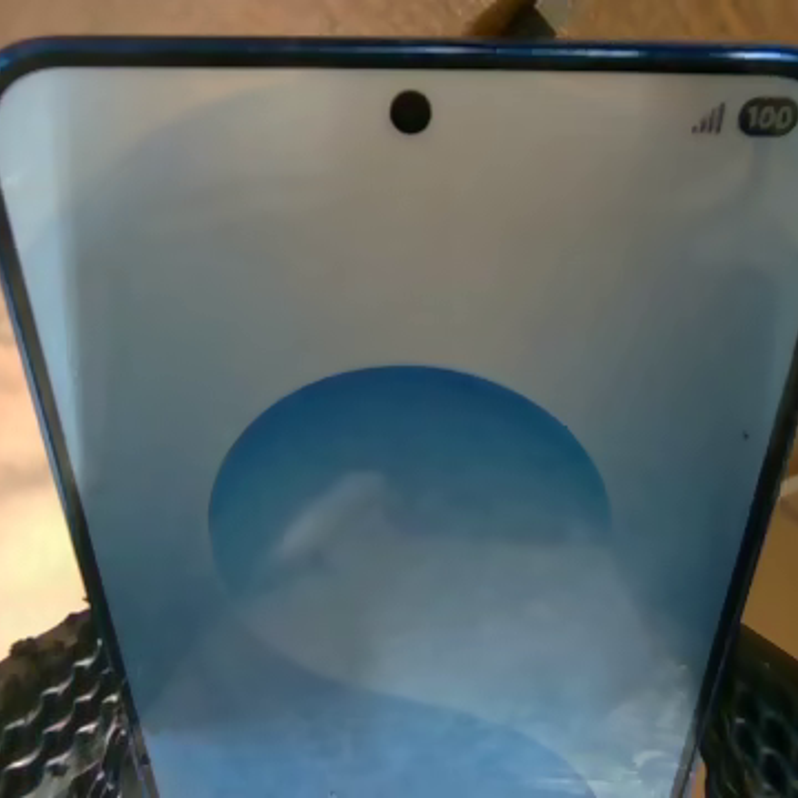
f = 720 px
Q: How far must the fingertips go to be at the phone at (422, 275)?
A: I'd put it at 5.4 centimeters.
